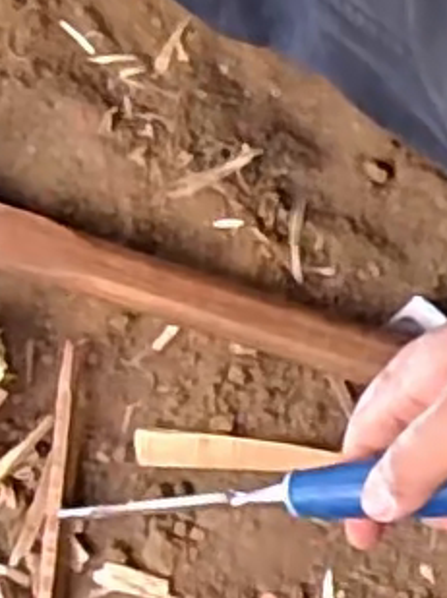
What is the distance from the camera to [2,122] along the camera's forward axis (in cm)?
58.7

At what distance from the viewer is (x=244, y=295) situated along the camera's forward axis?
535 mm

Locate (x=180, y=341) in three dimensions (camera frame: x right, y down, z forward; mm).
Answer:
(-21, 21, 558)

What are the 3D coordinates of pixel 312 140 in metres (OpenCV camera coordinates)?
(0.047, -0.084, 0.605)

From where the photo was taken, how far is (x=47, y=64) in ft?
1.956

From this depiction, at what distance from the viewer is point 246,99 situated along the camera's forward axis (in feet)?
1.981

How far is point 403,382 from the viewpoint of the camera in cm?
42.3

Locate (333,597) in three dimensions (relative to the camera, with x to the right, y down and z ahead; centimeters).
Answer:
(4.9, 13.4, 52.0)

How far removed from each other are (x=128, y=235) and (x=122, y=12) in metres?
0.126

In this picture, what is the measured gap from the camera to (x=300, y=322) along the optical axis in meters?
0.533

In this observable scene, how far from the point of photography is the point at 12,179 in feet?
1.927

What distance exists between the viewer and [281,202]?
1.894ft

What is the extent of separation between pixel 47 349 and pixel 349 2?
224 millimetres

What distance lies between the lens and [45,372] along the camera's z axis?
557mm

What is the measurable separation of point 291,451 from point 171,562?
75mm
